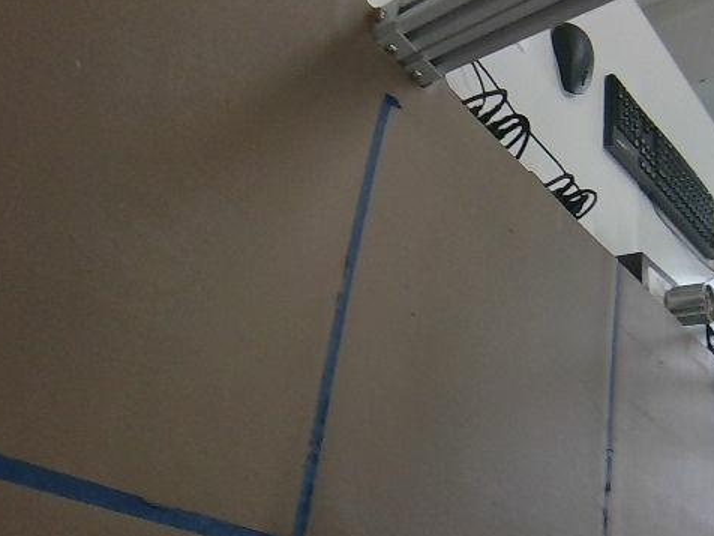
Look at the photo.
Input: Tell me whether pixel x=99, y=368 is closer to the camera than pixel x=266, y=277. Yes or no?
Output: Yes.
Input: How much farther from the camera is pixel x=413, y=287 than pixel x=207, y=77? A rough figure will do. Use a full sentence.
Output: In this image, pixel x=413, y=287 is behind pixel x=207, y=77 by roughly 13 cm.
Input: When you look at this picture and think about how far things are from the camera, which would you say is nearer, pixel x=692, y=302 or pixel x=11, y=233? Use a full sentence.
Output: Between pixel x=692, y=302 and pixel x=11, y=233, the one closer to the camera is pixel x=11, y=233.
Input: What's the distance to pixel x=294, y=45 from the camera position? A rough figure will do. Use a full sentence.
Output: From the viewpoint of this photo, pixel x=294, y=45 is 51 cm away.
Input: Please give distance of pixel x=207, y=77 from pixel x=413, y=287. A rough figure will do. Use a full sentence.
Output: Pixel x=207, y=77 and pixel x=413, y=287 sit about 23 cm from each other.
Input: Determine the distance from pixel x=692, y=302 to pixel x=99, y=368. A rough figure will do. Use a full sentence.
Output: From pixel x=692, y=302 to pixel x=99, y=368 it is 85 cm.
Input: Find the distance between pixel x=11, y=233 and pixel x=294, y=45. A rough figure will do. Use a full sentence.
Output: Between pixel x=11, y=233 and pixel x=294, y=45, the distance is 26 cm.
